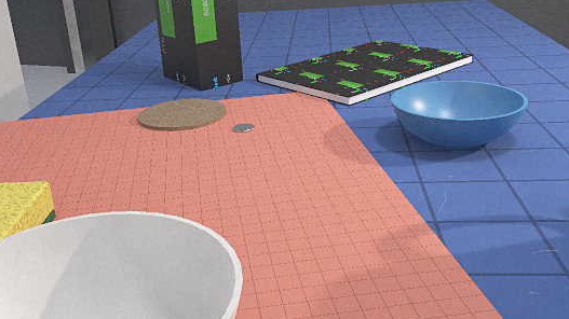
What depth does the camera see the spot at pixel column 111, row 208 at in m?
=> 0.436 m.
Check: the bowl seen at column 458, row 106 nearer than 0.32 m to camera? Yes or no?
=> No.
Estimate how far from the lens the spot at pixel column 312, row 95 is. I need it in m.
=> 0.665 m.
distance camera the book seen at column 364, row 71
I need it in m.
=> 0.709 m.
